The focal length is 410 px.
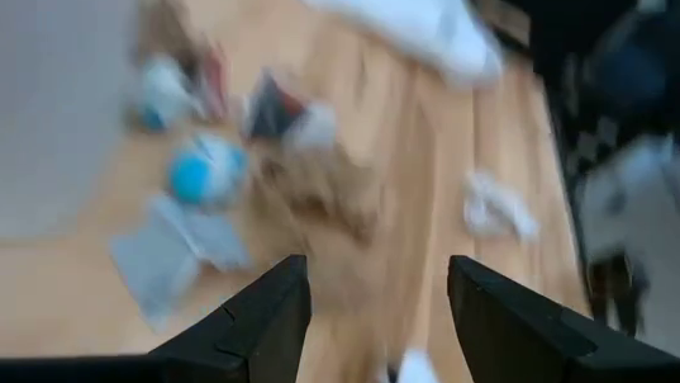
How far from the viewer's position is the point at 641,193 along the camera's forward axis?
265.8cm

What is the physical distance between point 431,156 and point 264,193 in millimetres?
214

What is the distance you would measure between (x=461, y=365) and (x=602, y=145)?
0.696m

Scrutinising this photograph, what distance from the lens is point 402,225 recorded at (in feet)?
1.206

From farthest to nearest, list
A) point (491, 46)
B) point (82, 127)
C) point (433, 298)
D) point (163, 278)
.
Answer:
point (491, 46)
point (433, 298)
point (82, 127)
point (163, 278)

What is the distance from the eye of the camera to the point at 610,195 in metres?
2.472

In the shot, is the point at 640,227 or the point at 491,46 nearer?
the point at 491,46

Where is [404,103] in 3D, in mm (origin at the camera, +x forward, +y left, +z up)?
(484, -76, 103)

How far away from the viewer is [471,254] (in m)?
0.384

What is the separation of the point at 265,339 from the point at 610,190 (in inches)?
116.86

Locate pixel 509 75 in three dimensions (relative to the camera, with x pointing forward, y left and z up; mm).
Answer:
(664, -274, 187)

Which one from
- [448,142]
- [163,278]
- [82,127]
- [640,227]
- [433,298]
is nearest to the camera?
[163,278]

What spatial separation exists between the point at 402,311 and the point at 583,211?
0.354m

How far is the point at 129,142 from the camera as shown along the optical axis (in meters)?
0.298

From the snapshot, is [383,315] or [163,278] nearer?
[163,278]

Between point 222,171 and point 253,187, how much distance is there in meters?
0.042

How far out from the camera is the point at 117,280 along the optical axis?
24.2 cm

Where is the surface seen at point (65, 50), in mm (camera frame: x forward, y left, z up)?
(320, 213, 109)

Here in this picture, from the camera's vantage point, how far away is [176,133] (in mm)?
320

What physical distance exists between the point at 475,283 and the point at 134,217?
9.64 inches

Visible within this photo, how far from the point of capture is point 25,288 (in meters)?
0.220

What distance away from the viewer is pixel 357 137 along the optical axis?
41.1 cm

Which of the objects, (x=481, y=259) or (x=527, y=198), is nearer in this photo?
(x=481, y=259)
